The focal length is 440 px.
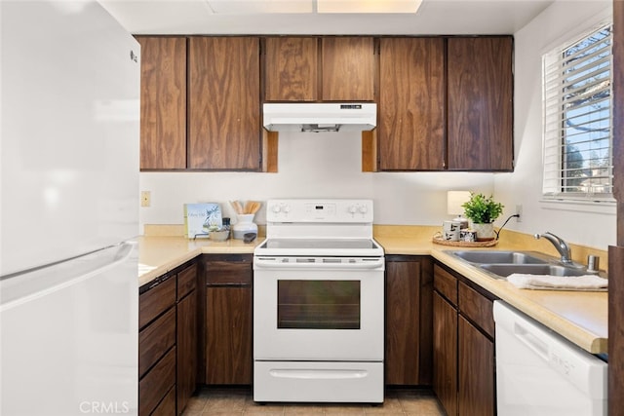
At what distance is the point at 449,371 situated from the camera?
2199 millimetres

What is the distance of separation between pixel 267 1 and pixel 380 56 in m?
0.83

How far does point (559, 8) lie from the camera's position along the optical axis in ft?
7.54

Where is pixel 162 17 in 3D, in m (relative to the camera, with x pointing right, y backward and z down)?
(-0.86, -2.55, -1.10)

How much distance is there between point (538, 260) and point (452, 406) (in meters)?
0.83

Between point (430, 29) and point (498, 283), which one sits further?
point (430, 29)

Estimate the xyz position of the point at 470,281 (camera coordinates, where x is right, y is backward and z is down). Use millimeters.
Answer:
(686, -1916, 316)

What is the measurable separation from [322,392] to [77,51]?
85.2 inches

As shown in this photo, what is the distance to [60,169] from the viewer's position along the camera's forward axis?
80 cm

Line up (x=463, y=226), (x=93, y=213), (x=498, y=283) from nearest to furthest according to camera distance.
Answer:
(x=93, y=213) → (x=498, y=283) → (x=463, y=226)

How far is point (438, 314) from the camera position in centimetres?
242

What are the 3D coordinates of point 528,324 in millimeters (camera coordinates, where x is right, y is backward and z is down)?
(644, -1314, 347)

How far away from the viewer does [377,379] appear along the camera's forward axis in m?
2.49

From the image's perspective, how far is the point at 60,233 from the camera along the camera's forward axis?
2.62 ft

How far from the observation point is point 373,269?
2479mm

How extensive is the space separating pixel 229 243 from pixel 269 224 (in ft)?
1.11

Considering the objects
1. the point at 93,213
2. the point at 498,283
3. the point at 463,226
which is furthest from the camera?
the point at 463,226

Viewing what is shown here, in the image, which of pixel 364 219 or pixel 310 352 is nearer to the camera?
pixel 310 352

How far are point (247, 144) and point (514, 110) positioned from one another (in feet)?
5.59

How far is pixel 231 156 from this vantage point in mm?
2818

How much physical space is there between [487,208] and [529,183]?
28 centimetres

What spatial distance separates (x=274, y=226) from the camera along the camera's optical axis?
302 centimetres
